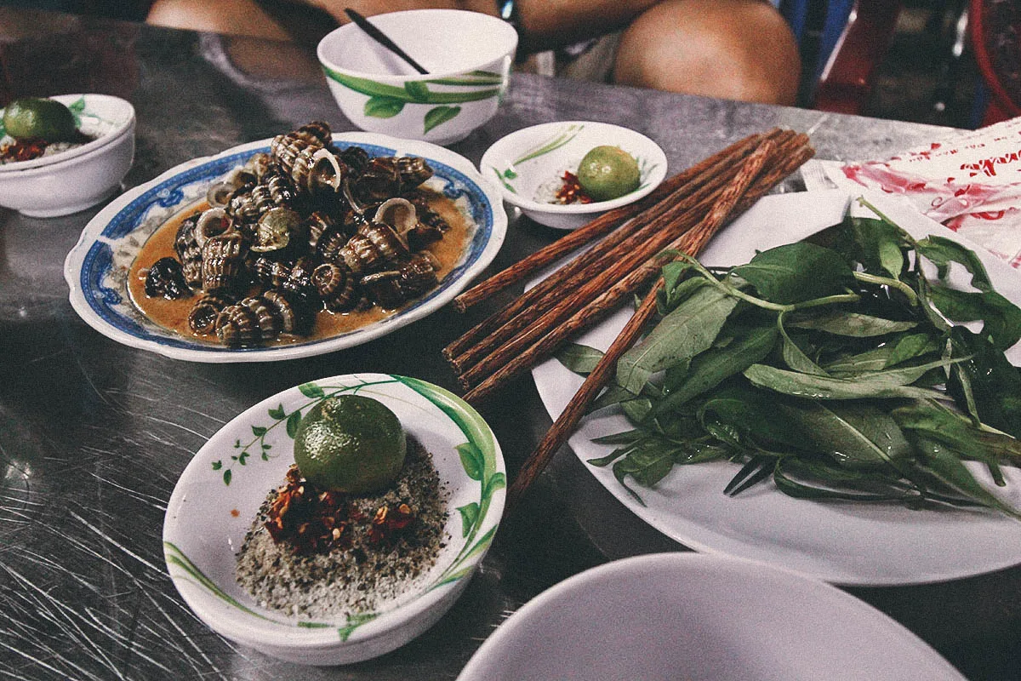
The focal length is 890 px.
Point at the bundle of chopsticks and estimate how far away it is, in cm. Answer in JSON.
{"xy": [612, 276], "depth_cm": 36.3}
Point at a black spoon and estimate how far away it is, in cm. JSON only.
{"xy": [382, 39], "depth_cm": 52.7}
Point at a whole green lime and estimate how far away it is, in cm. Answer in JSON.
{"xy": [350, 444], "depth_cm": 27.3}
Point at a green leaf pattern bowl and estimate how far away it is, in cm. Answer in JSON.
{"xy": [265, 466], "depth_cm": 29.6}
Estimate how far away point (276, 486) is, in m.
0.294
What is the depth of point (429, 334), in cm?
38.5
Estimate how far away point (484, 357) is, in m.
0.337
